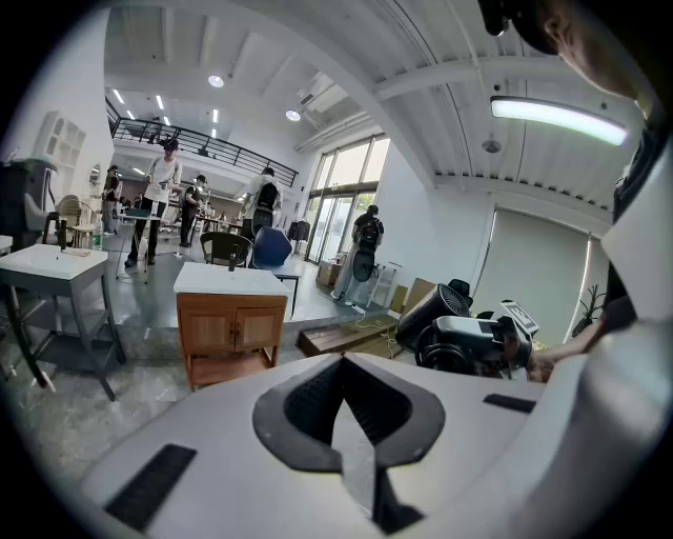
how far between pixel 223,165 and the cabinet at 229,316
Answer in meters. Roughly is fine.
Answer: 6.7 metres
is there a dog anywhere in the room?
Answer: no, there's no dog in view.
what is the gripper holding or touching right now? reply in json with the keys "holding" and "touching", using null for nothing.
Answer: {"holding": null, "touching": null}
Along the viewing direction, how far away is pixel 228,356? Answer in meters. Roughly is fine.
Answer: 0.9 metres
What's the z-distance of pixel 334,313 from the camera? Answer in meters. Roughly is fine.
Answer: 2.0 metres
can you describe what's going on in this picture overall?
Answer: it's a wide fisheye view of a bright, high-ceilinged room with white walls, a railed upper level and tall windows. several people are standing around, some with backpacks on, among chairs, tables and a small wooden cabinet with a white top. part of another person is visible close up on the right.
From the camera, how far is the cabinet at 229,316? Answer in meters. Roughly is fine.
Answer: 0.7 metres
